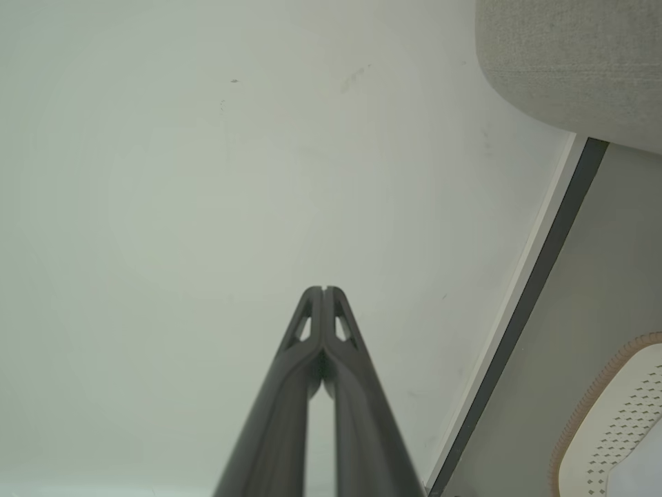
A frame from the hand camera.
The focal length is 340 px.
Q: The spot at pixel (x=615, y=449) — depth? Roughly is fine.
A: 384 millimetres
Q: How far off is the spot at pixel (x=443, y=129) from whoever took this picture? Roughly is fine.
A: 528 millimetres
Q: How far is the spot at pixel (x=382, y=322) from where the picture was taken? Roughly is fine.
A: 669 millimetres
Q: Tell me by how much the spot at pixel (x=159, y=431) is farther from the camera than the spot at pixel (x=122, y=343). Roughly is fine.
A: 111 millimetres
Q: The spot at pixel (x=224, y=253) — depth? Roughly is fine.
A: 586 millimetres
